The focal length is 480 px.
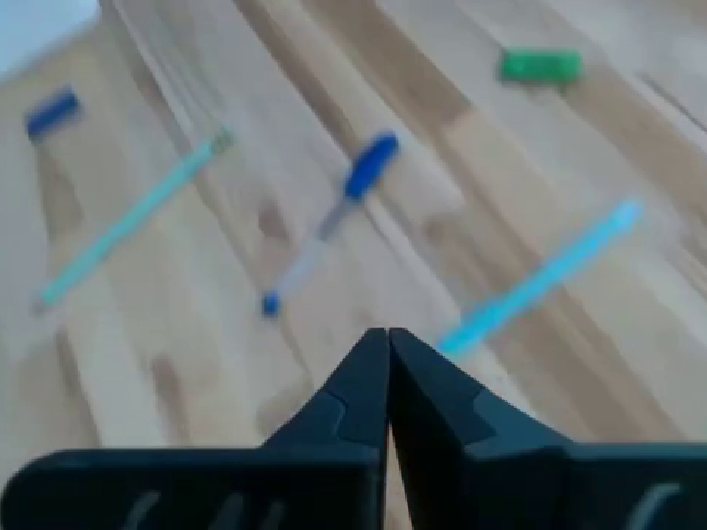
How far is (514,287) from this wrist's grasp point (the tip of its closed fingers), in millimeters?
177

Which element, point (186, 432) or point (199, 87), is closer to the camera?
point (186, 432)

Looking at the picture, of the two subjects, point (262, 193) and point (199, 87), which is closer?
point (262, 193)

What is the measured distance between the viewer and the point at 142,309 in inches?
12.17

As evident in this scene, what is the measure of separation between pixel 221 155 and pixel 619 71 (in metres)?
0.269

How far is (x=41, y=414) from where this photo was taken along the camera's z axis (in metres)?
0.297

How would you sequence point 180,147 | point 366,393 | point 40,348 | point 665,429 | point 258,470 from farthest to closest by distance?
point 180,147 > point 40,348 > point 665,429 > point 366,393 > point 258,470

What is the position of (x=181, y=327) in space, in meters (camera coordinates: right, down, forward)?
(-0.108, 0.040, 0.299)

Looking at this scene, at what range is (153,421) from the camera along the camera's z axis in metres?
0.281

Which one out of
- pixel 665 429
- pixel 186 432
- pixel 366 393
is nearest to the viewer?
pixel 366 393

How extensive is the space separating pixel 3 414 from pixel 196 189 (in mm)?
193

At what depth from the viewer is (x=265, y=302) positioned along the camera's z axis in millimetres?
292

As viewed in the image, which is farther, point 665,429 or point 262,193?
point 262,193

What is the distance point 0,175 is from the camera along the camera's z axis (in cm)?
38.0

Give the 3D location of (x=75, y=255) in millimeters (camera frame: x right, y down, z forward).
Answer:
(-198, -7, 335)

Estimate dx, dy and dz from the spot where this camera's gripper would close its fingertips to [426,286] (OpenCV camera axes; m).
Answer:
(0.033, -0.006, 0.168)

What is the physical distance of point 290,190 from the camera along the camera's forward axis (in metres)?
0.319

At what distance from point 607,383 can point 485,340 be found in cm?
6.2

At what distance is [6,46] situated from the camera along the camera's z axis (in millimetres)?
398

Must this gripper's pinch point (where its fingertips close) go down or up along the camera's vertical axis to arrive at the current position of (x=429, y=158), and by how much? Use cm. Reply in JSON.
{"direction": "up", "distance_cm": 8.7}

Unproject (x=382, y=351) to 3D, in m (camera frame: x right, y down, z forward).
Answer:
(0.005, 0.016, 0.091)

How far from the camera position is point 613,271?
10.20 inches

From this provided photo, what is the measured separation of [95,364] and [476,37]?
0.338 metres

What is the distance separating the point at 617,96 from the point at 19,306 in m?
0.423

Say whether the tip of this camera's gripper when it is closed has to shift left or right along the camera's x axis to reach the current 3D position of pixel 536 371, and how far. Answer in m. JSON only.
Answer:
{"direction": "right", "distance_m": 0.087}

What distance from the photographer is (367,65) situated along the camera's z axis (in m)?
0.343

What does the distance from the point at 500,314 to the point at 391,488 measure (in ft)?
0.355
